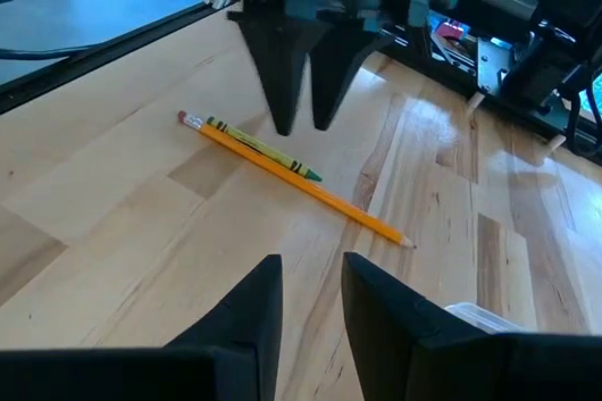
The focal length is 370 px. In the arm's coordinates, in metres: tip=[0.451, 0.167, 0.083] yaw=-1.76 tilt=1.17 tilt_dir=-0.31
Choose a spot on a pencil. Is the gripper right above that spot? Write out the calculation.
Pencil: pixel (332, 200)
Where the gripper would land: (245, 376)
Error right in the picture ≈ 0.051 m
Error up in the picture ≈ 0.120 m
Picture right, in the arm's axes = (cos(yaw), sin(yaw)) = (cos(-1.76), sin(-1.76)) = (-0.188, -0.982)
Picture up, in the arm's axes = (-sin(yaw), cos(yaw)) = (0.982, -0.188)
Move = error right · picture right + error up · picture up = 0.051 · (-0.188, -0.982) + 0.120 · (0.982, -0.188) = (0.108, -0.073) m
Target = tip + move = (0.451, 0.167) + (0.108, -0.073) = (0.559, 0.094) m
Length of the move = √(0.108² + (-0.073)²) = 0.130 m
Lined up (within 0.02 m)? 0.130 ≥ 0.02, so no
